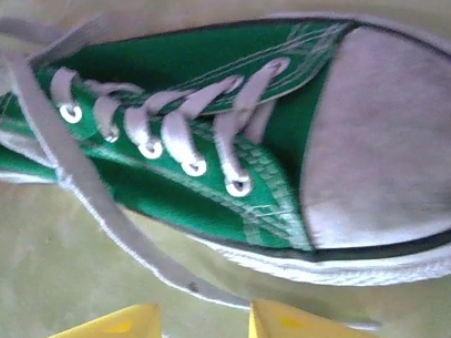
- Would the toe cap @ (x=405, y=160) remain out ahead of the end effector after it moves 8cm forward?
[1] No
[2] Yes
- 1
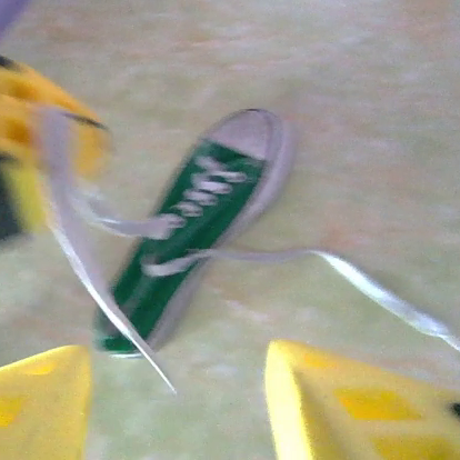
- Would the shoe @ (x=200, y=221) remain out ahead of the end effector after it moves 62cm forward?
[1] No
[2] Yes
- 1
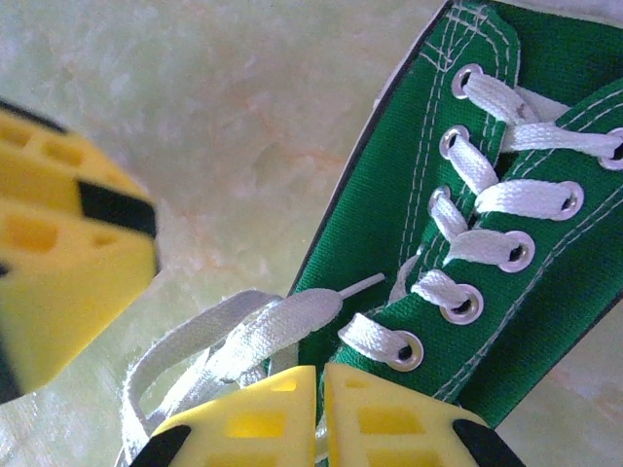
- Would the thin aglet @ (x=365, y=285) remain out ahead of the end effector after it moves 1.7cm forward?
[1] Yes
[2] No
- 1
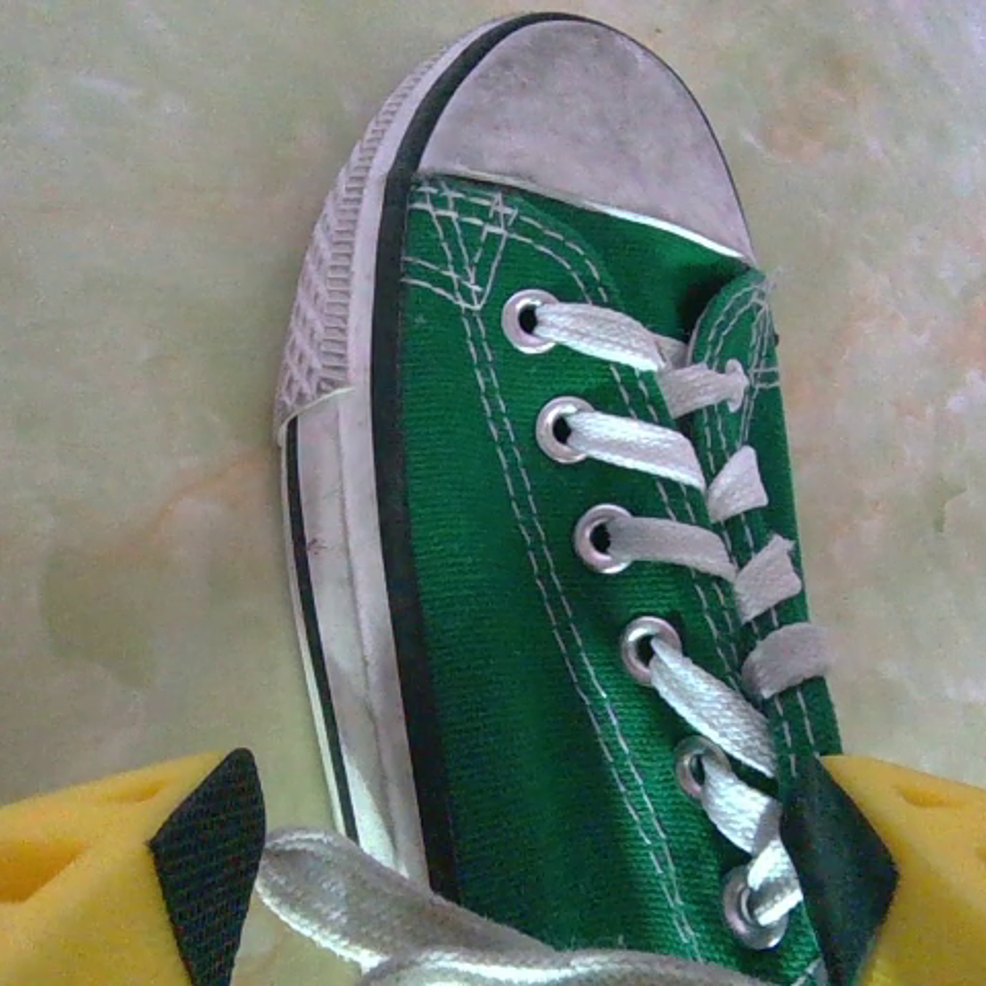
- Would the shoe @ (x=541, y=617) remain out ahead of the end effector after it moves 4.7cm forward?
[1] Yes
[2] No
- 2
